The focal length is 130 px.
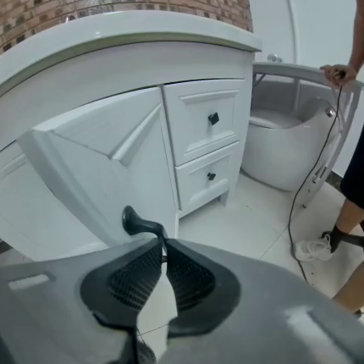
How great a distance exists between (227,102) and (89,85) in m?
0.373

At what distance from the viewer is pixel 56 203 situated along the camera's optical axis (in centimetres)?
23.6

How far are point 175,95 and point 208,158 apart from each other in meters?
0.244

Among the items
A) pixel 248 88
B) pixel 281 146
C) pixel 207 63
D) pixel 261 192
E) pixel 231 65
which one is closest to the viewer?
pixel 207 63

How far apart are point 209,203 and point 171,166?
50.2 cm

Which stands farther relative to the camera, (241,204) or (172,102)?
(241,204)

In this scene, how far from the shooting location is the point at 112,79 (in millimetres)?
177

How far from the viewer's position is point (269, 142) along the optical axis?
687 millimetres

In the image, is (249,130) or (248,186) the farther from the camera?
(248,186)

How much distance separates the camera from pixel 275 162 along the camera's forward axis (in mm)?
738

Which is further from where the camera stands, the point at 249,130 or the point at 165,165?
the point at 249,130

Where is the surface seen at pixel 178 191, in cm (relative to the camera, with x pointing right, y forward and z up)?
(-1.3, 46.2, -3.5)

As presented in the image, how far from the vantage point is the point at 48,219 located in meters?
0.240

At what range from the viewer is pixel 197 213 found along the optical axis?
2.504ft

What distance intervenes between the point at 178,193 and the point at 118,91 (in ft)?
1.200

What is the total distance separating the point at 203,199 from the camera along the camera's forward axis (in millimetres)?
584

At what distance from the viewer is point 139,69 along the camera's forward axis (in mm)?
190

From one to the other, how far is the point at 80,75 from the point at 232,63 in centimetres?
38.8

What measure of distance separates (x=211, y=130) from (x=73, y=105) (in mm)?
369

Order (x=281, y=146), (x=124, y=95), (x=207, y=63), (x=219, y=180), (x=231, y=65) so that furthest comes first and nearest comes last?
(x=281, y=146), (x=219, y=180), (x=231, y=65), (x=207, y=63), (x=124, y=95)

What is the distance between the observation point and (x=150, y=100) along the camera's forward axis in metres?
0.235

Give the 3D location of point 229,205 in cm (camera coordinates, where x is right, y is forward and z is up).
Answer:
(29.6, 79.2, -14.6)

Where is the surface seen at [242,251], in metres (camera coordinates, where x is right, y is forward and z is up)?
(0.314, 0.596, -0.355)
